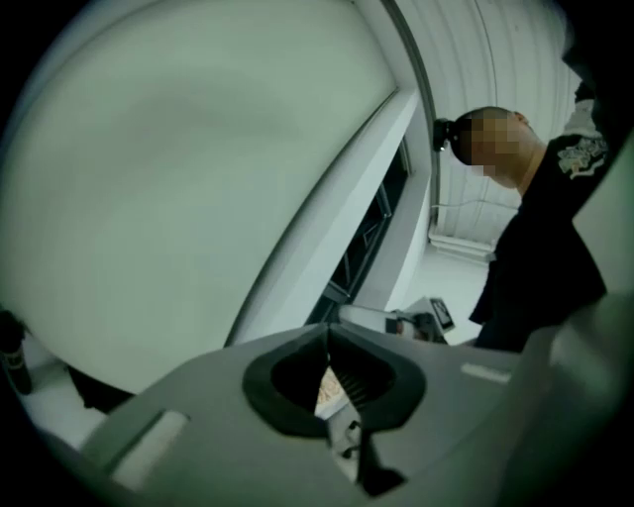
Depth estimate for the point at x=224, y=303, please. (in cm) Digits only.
25.6
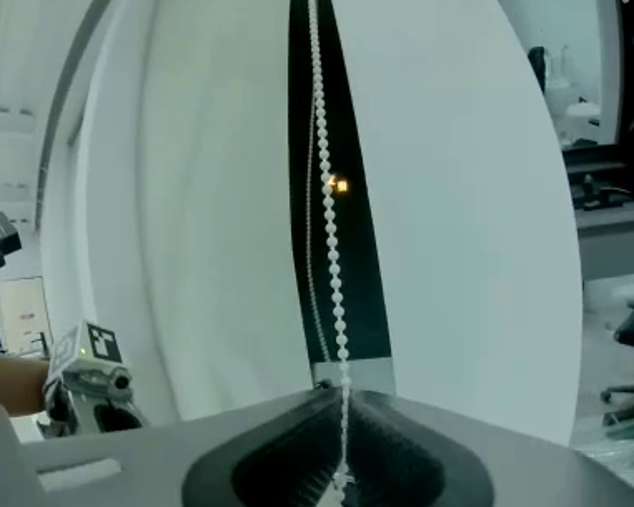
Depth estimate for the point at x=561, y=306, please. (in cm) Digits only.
8.4
